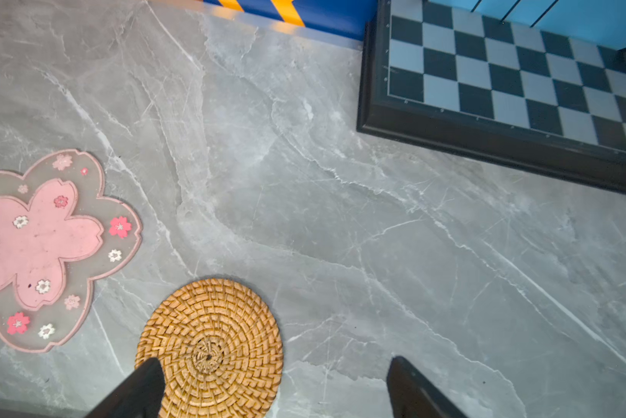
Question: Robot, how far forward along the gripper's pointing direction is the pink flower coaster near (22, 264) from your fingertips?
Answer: approximately 10.7cm

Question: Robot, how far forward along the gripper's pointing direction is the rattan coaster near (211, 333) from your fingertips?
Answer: approximately 7.9cm

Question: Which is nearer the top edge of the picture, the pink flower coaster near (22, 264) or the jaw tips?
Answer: the pink flower coaster near (22, 264)

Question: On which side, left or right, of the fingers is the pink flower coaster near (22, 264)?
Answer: left

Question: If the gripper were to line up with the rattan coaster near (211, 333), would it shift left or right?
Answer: left

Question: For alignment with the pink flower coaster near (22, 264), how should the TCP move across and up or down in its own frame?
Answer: left: 19.6cm, down: 3.1cm

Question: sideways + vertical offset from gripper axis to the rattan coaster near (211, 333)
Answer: left: 4.7cm, down: 7.1cm

